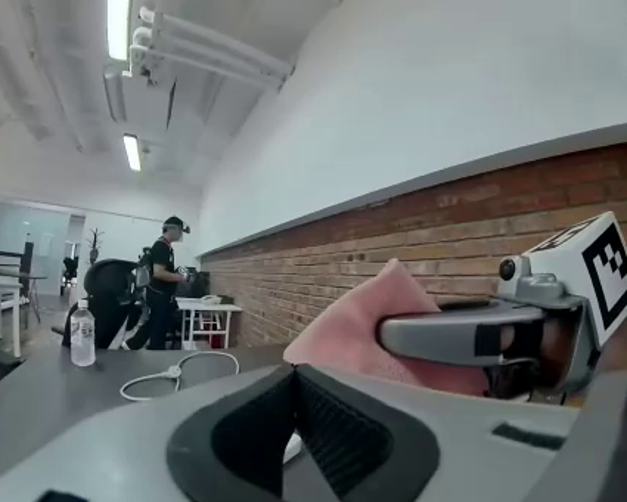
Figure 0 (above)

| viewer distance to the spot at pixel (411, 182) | 0.732 m. |
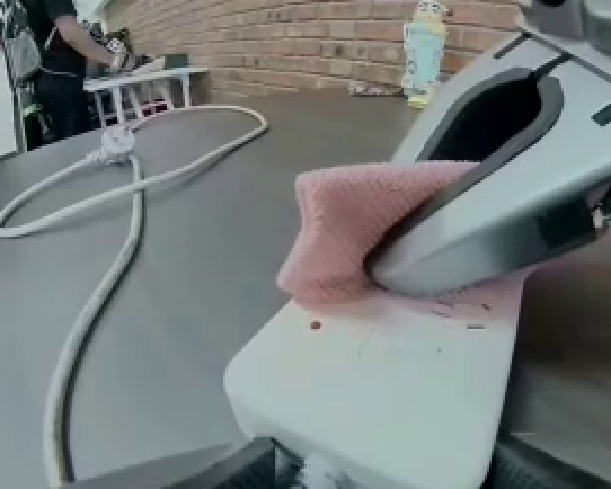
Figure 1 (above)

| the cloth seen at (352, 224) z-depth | 0.105 m. |
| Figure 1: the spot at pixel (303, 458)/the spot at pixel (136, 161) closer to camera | The spot at pixel (303, 458). |
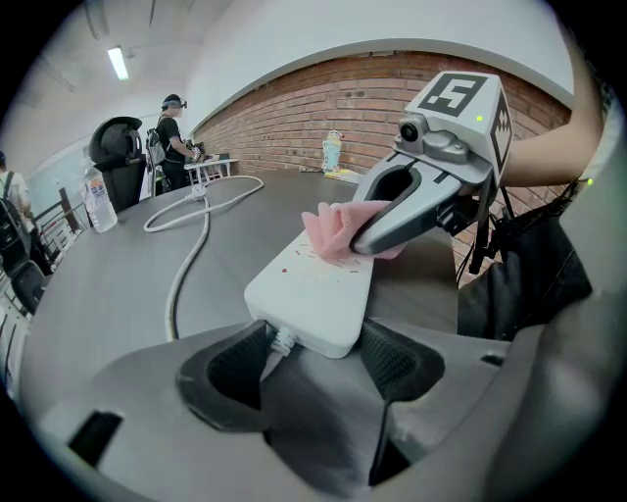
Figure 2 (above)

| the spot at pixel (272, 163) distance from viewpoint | 1.186 m. |
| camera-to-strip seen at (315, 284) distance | 0.108 m. |
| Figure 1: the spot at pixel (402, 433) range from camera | 0.082 m. |
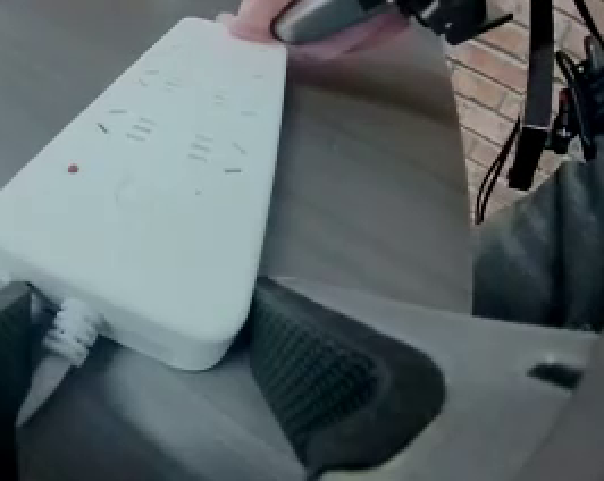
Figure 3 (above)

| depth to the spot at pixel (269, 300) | 0.094 m. |
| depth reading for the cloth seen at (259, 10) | 0.198 m. |
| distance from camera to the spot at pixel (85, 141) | 0.090 m. |
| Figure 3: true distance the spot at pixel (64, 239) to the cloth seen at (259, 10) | 0.199 m. |
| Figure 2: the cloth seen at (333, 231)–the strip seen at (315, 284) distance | 0.044 m. |
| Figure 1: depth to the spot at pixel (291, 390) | 0.100 m. |
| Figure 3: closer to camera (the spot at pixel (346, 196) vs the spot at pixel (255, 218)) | The spot at pixel (255, 218). |
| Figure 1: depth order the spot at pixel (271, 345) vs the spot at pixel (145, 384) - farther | The spot at pixel (145, 384). |
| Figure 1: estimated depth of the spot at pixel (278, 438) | 0.099 m. |
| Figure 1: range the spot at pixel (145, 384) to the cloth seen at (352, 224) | 0.110 m. |
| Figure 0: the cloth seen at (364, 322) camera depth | 0.143 m. |
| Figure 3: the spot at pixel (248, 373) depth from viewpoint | 0.116 m. |
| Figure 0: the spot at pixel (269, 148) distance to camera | 1.795 m. |
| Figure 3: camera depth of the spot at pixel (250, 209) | 0.108 m. |
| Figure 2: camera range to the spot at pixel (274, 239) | 0.207 m. |
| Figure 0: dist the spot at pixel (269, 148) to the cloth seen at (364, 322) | 1.940 m. |
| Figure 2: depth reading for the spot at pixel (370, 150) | 0.659 m. |
